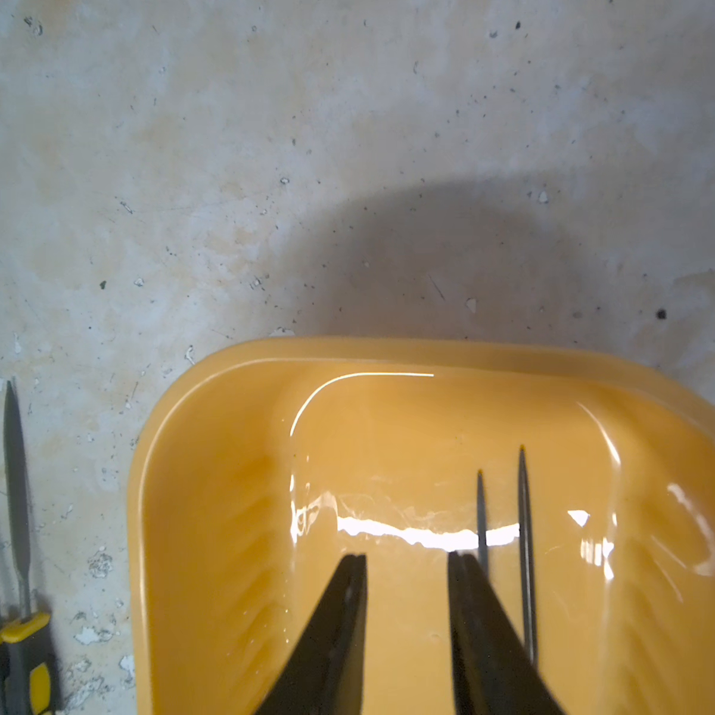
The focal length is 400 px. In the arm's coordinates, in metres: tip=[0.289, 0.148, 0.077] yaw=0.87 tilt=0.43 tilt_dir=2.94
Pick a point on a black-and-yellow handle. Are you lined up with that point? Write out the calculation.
Black-and-yellow handle: at (27, 636)
Spot straight below the gripper: (434, 469)
Error right in the picture ≈ -0.208 m
Error up in the picture ≈ -0.096 m
Picture right, in the arm's axes = (cos(yaw), sin(yaw)) = (cos(0.87), sin(0.87)) = (0.645, 0.764)
Picture up, in the arm's axes = (-sin(yaw), cos(yaw)) = (-0.764, 0.645)
Move = error right × picture right + error up × picture up = -0.208 × (0.645, 0.764) + (-0.096) × (-0.764, 0.645) = (-0.061, -0.221) m
Target = tip + move = (0.289, 0.148) + (-0.061, -0.221) = (0.228, -0.073) m
Distance to move = √((-0.061)² + (-0.221)²) = 0.229 m
Lined up (within 0.02 m)? 0.229 ≥ 0.02, so no
